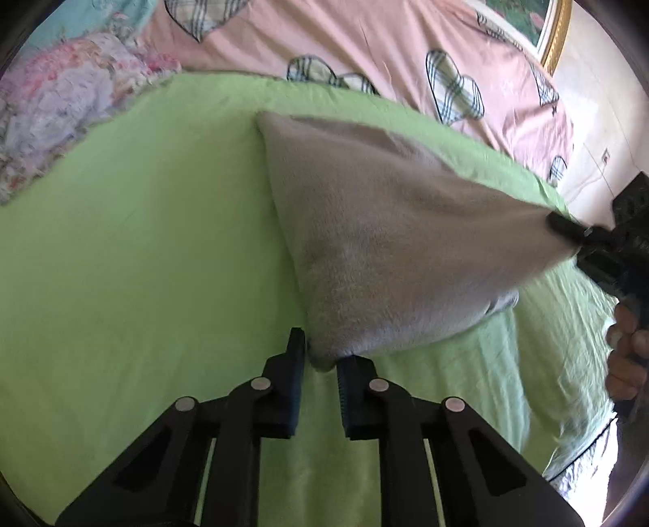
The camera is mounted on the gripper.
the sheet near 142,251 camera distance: 5.8 in
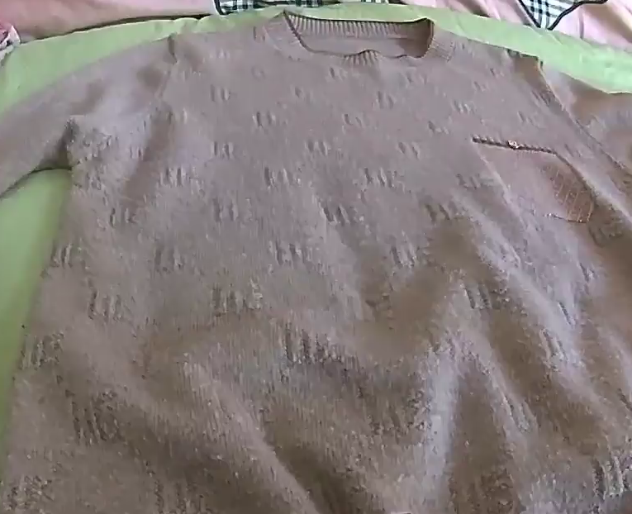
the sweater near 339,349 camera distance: 8.4 in
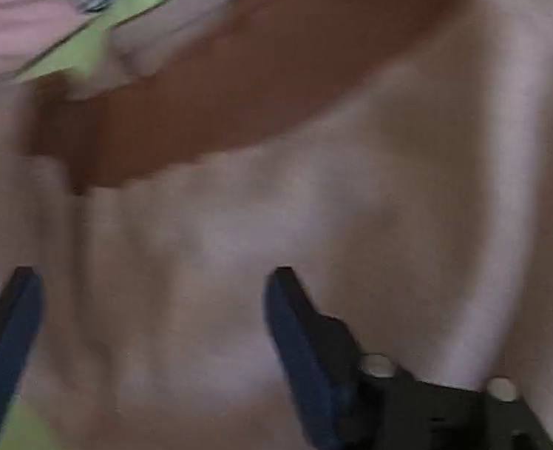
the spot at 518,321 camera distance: 4.9 in
